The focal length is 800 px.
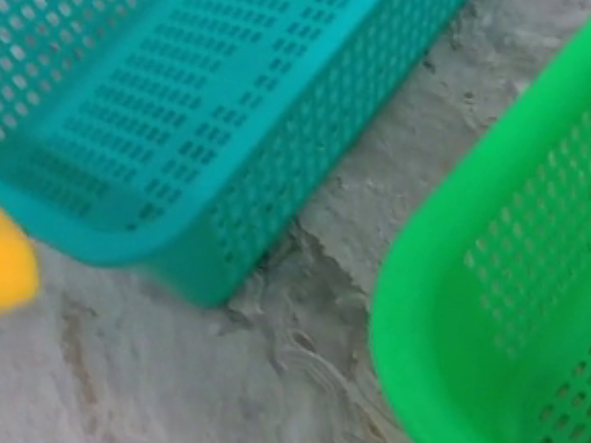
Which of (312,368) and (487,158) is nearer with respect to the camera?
(487,158)

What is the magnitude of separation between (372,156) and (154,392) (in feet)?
0.536

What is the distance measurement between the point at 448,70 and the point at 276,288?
0.159 m

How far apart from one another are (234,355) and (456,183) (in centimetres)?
14.6

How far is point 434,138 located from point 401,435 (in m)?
0.162

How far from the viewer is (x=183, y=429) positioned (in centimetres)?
35.2

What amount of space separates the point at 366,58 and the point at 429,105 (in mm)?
65

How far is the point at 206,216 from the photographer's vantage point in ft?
1.029

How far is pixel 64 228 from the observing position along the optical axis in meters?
0.294

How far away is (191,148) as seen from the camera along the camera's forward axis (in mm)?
453

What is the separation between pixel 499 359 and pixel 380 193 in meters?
0.121

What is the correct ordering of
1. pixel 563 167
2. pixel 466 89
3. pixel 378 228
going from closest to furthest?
1. pixel 563 167
2. pixel 378 228
3. pixel 466 89

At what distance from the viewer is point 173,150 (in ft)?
1.495

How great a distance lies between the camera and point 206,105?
0.472 meters

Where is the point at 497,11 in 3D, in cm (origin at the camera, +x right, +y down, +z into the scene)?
(11.4, -12.0, 46.6)

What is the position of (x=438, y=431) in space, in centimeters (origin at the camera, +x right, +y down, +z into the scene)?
(4.0, 5.9, 22.5)

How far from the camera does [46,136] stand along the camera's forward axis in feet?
1.617

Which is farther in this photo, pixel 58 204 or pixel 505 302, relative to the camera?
pixel 58 204

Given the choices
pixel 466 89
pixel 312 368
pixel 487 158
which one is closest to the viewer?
pixel 487 158

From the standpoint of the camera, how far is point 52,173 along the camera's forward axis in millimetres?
471

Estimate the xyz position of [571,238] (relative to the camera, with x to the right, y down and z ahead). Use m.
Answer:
(0.108, 0.007, 0.320)

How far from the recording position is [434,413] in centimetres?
22.9

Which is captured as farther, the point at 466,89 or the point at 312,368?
the point at 466,89
